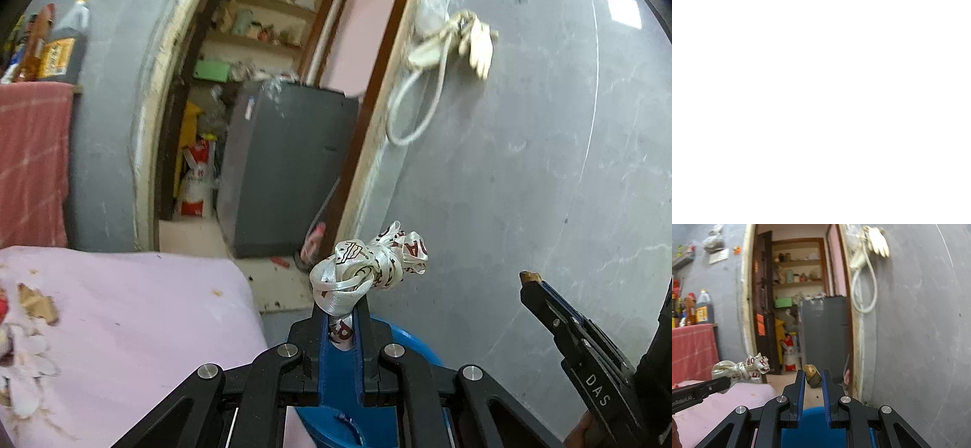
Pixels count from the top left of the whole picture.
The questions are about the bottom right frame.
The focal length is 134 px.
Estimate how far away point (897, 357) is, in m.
0.599
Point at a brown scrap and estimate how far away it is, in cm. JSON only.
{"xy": [811, 374], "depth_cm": 11.7}
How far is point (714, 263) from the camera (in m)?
0.660
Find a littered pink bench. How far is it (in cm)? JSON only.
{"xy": [710, 413], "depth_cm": 22.0}
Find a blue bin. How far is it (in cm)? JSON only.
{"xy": [812, 443], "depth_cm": 39.0}
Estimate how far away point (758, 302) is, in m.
1.514
